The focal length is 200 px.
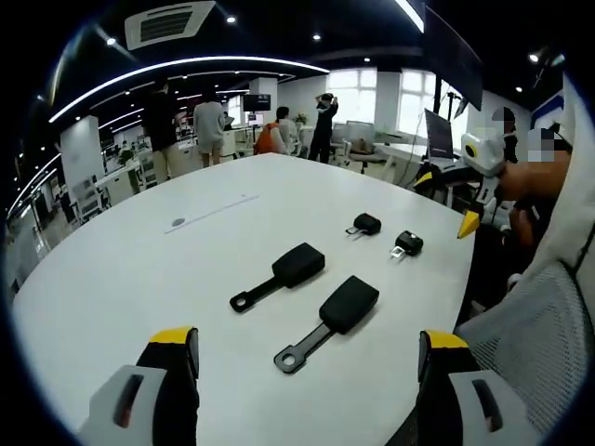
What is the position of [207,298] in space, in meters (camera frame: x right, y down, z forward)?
(-0.146, 0.091, 0.256)

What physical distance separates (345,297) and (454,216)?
0.527 metres

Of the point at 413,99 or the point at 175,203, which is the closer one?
the point at 175,203

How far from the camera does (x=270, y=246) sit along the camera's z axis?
36.5 cm

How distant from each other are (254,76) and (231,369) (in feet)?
22.054

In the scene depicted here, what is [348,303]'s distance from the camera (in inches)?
9.07

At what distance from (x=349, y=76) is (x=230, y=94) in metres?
4.172

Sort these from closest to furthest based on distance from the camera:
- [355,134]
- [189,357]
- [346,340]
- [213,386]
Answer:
[189,357]
[213,386]
[346,340]
[355,134]

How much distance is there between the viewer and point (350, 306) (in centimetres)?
22.7

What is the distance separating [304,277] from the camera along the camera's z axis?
29.0 cm

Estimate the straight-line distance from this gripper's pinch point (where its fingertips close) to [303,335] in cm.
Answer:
12.2

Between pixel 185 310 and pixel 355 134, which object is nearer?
pixel 185 310

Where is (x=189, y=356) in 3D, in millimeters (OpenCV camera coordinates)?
(-53, 54, 66)

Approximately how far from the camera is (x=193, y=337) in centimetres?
8.4

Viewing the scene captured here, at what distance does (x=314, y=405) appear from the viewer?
0.483ft

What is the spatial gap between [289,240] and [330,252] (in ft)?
0.275

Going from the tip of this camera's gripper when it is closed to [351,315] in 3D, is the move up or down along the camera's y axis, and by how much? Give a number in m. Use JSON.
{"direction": "down", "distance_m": 0.035}

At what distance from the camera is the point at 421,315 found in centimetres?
23.6

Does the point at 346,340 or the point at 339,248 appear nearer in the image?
the point at 346,340

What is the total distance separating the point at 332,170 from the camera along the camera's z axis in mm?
812

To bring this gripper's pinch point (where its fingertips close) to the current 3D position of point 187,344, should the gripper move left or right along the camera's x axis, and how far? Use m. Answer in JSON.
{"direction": "left", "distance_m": 0.060}

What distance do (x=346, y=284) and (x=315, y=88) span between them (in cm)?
599.8

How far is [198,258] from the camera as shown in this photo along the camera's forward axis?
32.7 cm

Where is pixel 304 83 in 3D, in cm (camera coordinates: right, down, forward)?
(-5.6, -460.7, 455.2)

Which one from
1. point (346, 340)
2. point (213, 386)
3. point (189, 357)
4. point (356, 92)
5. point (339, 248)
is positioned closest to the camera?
point (189, 357)

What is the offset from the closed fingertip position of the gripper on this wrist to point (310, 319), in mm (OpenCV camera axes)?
(3, 48, 125)

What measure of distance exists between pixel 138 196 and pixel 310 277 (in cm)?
86.0
